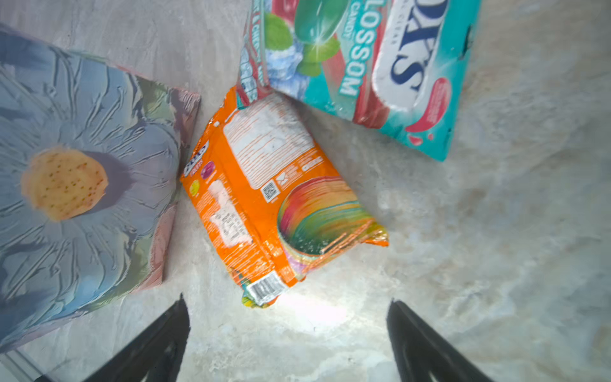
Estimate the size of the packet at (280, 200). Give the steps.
True size ≈ 15.0 cm
Opposite edges: (226, 94), (315, 268)
Apparent size = √((315 - 226)² + (268 - 94)²) = 195 px
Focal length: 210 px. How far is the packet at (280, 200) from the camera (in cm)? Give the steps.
Depth = focal length × true size / apparent size = 210 × 15.0 / 195 = 16.2 cm
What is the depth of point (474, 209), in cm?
13.3
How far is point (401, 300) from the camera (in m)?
0.151
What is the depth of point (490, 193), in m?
0.130
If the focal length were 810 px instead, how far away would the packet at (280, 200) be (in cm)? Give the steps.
Depth = focal length × true size / apparent size = 810 × 15.0 / 195 = 62.3 cm
